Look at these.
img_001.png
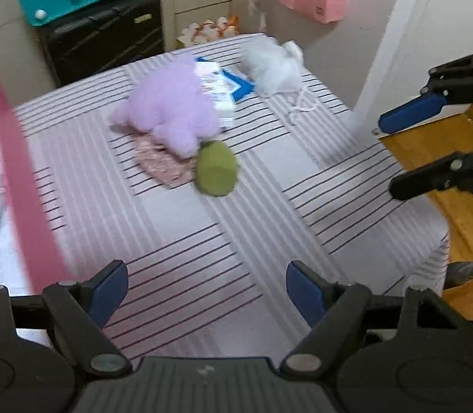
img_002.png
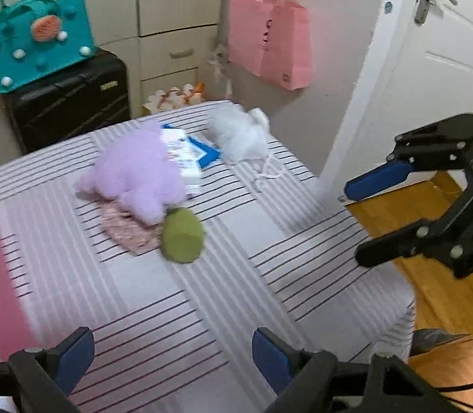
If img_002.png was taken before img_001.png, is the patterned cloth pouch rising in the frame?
yes

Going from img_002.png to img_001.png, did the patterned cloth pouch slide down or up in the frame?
up

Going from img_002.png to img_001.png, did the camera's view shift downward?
yes

